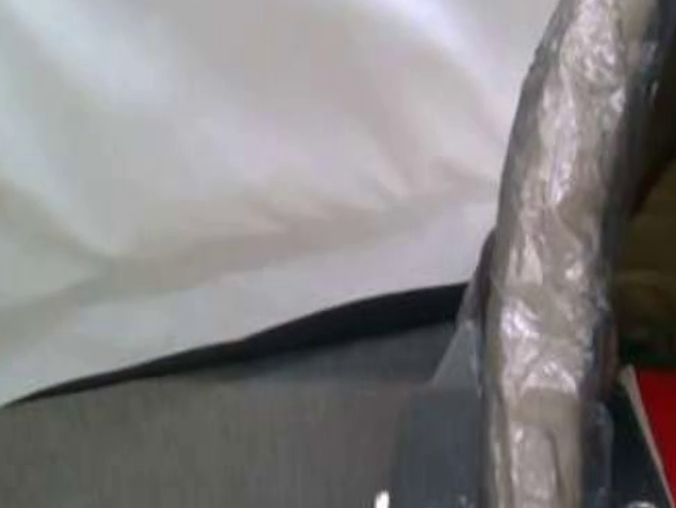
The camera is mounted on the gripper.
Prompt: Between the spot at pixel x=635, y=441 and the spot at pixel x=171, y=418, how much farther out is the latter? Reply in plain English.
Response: The depth offset of the spot at pixel x=171, y=418 relative to the spot at pixel x=635, y=441 is 29.7 centimetres.

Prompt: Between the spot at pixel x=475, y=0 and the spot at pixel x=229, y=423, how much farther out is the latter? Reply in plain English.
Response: The depth offset of the spot at pixel x=229, y=423 relative to the spot at pixel x=475, y=0 is 15.6 centimetres.

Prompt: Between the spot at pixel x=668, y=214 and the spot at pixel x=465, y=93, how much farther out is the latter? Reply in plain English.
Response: The depth offset of the spot at pixel x=465, y=93 relative to the spot at pixel x=668, y=214 is 5.8 centimetres.

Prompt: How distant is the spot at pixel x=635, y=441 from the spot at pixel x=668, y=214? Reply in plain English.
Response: Taking depth into account, the spot at pixel x=668, y=214 and the spot at pixel x=635, y=441 are 11.9 centimetres apart.

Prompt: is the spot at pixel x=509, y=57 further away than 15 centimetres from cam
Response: Yes.

